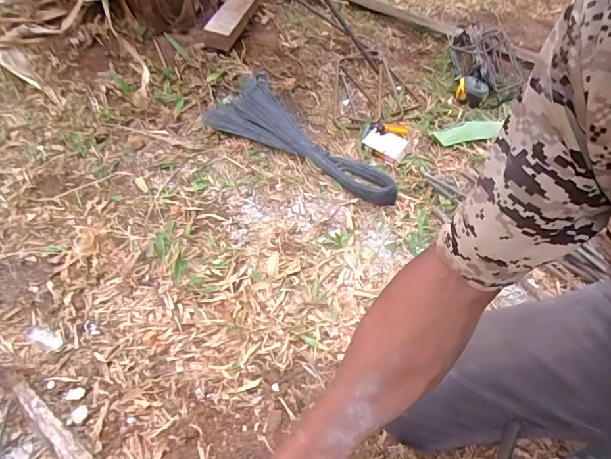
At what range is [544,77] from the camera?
0.26m

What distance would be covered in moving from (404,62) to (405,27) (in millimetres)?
193

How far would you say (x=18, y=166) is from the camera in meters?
0.97

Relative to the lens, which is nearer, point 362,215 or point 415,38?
point 362,215

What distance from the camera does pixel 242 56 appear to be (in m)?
1.11

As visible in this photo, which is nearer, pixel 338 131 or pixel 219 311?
pixel 219 311

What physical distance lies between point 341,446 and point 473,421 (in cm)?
22.2

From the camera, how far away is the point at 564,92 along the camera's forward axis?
0.24 meters

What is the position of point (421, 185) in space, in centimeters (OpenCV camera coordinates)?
(24.6, -9.4, 90.8)

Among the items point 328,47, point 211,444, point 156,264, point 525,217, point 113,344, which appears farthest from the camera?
point 328,47

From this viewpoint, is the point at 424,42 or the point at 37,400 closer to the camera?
the point at 37,400

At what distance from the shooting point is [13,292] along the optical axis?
0.79 m

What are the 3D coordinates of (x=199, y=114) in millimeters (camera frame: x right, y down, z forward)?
(-229, -257, 1026)

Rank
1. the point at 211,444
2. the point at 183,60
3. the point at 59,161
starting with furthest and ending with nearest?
1. the point at 183,60
2. the point at 59,161
3. the point at 211,444

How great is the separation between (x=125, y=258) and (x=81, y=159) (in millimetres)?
269

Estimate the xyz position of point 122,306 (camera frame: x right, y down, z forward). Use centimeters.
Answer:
(-29.4, 12.6, 76.9)

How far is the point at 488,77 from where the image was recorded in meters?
1.09

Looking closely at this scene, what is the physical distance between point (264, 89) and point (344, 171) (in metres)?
0.30

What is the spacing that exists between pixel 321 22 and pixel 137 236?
0.81 meters

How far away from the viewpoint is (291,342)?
27.77 inches

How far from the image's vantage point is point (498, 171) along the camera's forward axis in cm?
31.0

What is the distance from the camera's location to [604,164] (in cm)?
24.0

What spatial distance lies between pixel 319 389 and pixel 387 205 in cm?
39.1
